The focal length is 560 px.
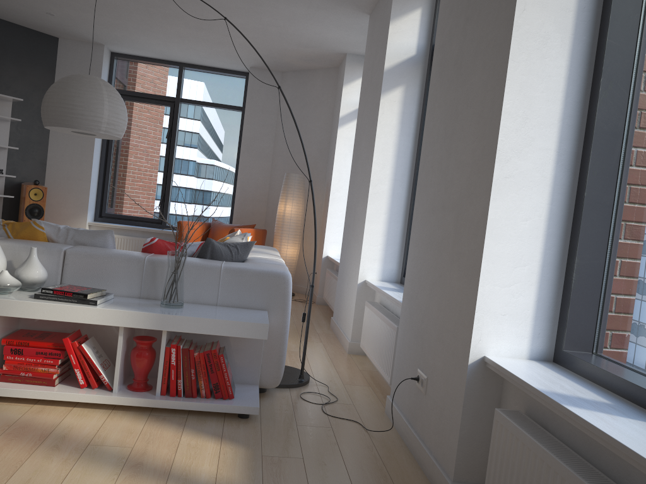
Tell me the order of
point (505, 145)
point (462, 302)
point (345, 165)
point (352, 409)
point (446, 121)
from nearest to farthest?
point (505, 145) → point (462, 302) → point (446, 121) → point (352, 409) → point (345, 165)

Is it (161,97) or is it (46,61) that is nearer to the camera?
(46,61)

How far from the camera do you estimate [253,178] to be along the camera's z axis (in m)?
7.87

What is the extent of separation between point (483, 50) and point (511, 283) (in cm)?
99

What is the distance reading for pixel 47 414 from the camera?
8.46ft

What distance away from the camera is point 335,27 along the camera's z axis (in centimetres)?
574

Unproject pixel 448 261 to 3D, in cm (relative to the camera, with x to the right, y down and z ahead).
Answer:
(56, 8, 247)

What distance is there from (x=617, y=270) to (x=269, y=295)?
175cm

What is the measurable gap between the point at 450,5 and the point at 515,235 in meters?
1.39

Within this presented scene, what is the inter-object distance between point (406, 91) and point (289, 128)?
11.6 feet

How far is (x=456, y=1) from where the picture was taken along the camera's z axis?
2773 millimetres

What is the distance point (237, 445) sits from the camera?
2491 millimetres

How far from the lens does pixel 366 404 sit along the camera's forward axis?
326 cm

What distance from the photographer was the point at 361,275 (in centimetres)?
442

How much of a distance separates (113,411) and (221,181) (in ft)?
19.2

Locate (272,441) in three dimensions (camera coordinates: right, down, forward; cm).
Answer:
(-23, 92, 258)

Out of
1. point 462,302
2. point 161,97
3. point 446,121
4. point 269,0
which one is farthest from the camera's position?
point 161,97

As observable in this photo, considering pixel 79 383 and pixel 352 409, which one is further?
pixel 352 409

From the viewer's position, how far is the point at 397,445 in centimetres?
270

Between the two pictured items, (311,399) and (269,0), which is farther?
(269,0)

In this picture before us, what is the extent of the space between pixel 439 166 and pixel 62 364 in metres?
2.12

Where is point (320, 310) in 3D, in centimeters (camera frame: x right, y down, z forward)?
(-2, 77, 632)

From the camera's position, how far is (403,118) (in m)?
4.38
